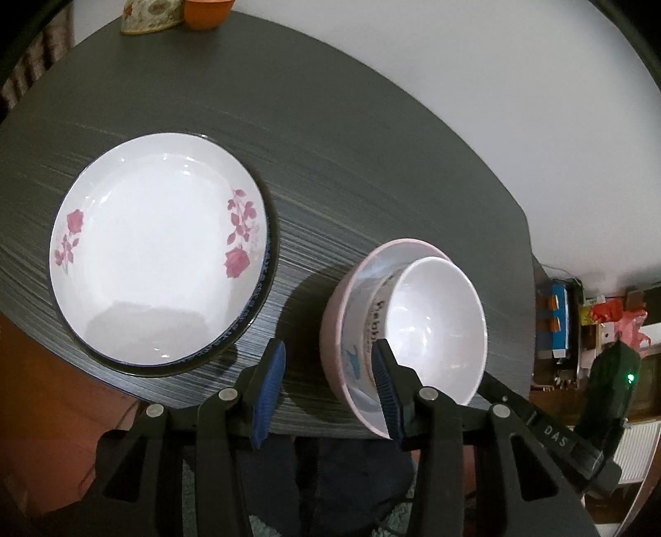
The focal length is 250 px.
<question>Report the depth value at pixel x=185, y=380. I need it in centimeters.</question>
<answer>15.2 cm</answer>
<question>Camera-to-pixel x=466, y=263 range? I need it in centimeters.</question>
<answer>35.9 cm</answer>
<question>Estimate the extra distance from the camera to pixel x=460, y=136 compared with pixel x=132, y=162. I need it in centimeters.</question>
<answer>35.5 cm</answer>
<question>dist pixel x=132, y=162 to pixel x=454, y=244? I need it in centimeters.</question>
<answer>41.4 cm</answer>
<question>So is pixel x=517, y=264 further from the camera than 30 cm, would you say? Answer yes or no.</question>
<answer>yes</answer>
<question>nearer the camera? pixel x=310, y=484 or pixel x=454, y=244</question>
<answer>pixel x=310, y=484</answer>
